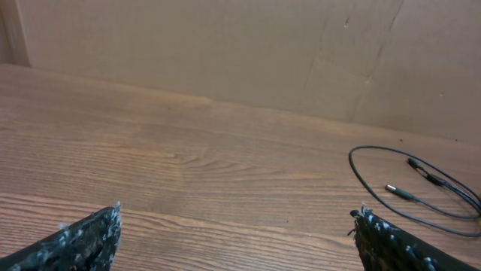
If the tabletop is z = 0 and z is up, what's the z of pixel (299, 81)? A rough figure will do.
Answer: Its height is 3 inches.
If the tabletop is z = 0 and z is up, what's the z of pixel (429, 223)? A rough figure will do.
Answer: It's 0 inches up.
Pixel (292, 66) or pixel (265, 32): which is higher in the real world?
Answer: Pixel (265, 32) is higher.
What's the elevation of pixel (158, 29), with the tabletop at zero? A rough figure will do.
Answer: Its height is 6 inches.
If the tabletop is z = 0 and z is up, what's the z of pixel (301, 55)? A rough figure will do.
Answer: It's 5 inches up.
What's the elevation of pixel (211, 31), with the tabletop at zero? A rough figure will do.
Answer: It's 6 inches up.
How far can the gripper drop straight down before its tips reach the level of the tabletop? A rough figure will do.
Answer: I'd estimate 7 inches.
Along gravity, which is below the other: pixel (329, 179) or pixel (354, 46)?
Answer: It's pixel (329, 179).
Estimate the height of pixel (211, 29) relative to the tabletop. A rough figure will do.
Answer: It's 6 inches up.
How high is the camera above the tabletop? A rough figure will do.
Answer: It's 10 inches up.
